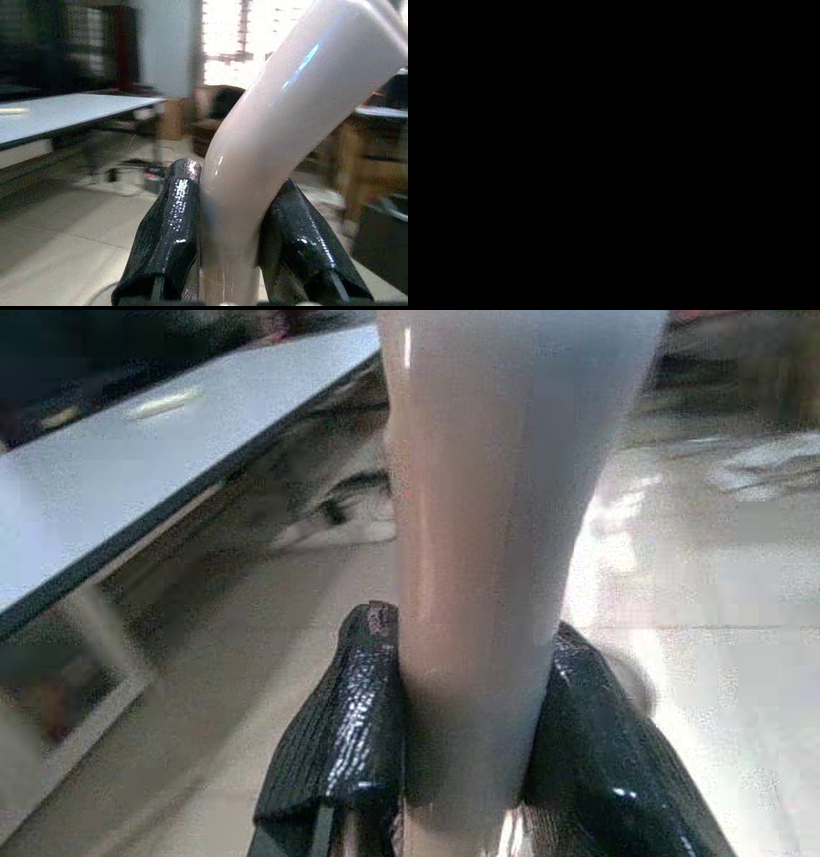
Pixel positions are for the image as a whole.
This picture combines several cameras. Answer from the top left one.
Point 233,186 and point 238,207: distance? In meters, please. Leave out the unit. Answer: 0.006
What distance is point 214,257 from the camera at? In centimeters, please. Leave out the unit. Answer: 7.6
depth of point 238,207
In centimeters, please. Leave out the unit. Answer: 6.8
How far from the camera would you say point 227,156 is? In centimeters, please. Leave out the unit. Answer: 6.6
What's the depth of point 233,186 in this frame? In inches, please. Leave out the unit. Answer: 2.6
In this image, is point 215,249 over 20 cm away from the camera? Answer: No
